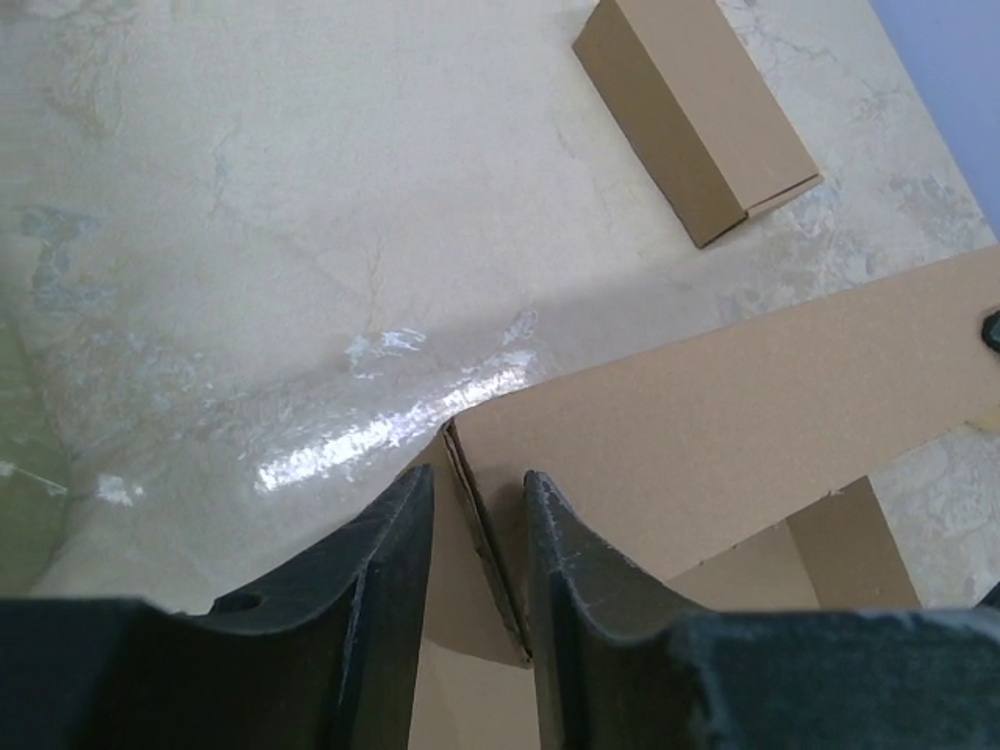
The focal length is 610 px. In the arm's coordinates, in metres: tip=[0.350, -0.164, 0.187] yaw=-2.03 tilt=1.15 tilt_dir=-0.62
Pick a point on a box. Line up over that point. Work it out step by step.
Box: at (692, 105)
Spot straight below the gripper: (476, 480)
Error right in the picture ≈ 0.189 m
Error up in the picture ≈ 0.272 m
Picture right, in the arm's axes = (cos(yaw), sin(yaw)) = (cos(-2.03), sin(-2.03)) = (-0.443, -0.896)
Picture up, in the arm's axes = (-sin(yaw), cos(yaw)) = (0.896, -0.443)
Move = error right · picture right + error up · picture up = 0.189 · (-0.443, -0.896) + 0.272 · (0.896, -0.443) = (0.160, -0.290) m
Goal = tip + move = (0.350, -0.164) + (0.160, -0.290) = (0.510, -0.454) m
Distance to move = √(0.160² + (-0.290)²) = 0.331 m
Lined up before moving (within 0.02 m)? 0.331 ≥ 0.02, so no
